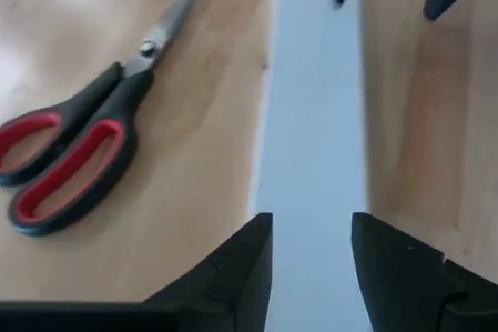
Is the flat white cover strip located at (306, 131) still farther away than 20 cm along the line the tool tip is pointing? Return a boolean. False
